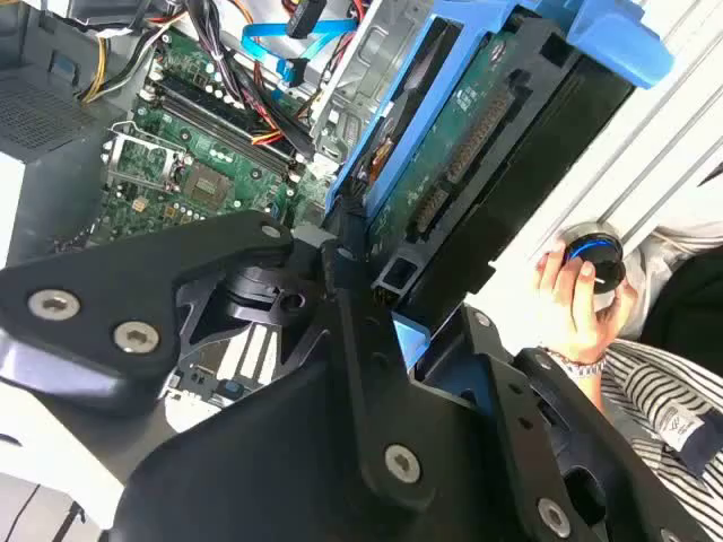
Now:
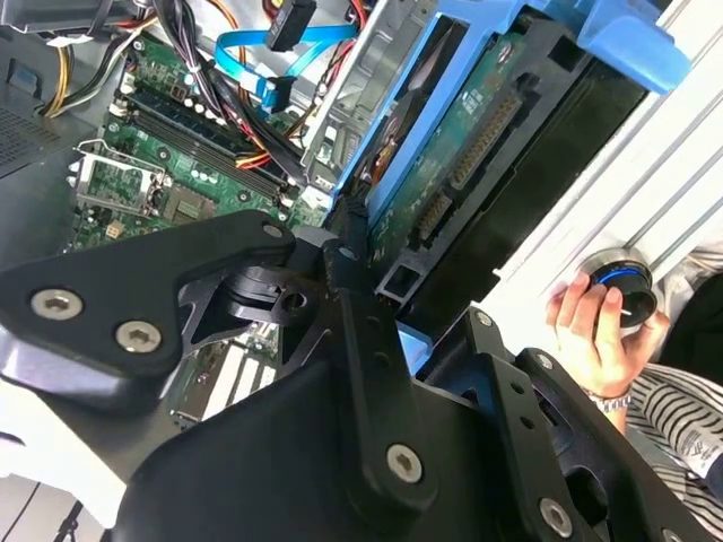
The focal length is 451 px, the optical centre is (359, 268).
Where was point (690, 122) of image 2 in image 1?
[652, 108]
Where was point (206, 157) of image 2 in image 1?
[223, 137]
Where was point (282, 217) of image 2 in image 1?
[290, 192]
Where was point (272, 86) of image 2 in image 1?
[291, 65]
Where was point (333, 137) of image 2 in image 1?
[336, 120]
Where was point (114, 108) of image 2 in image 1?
[144, 94]
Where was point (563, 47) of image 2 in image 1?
moved
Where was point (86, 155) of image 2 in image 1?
[118, 135]
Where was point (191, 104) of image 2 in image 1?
[211, 90]
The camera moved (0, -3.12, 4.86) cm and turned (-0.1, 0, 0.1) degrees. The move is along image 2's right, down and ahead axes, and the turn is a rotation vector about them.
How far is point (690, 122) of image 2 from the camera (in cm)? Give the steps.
Match in image 1: (652, 108)
Lens distortion: small
With the camera's turn undone = (652, 108) rotated by (0.1, 0, -0.1) degrees = (652, 107)
Disparity in x = 652 - 690 = -38 px
Pixels from centre = 652 - 359 = 293 px
Depth = (focal length * move right - pixels from centre * move ahead) / disparity = (451 * 0 - 293 * 4.86) / (-38) = (0 - 1423.98) / (-38) = -1423.98 / (-38) = 37.5 cm
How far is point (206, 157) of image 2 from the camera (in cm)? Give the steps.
Match in image 1: (223, 137)
Lens distortion: small
With the camera's turn undone = (223, 137) rotated by (0.1, 0, -0.1) degrees = (223, 136)
Disparity in y = 136 - 157 = -21 px
Pixels from centre = 136 - 268 = -132 px
Depth = (focal length * move down - pixels from centre * move ahead) / disparity = (451 * (-3.12) - (-132) * 4.86) / (-21) = (-1407.12 - (-641.52)) / (-21) = -765.6 / (-21) = 36.5 cm
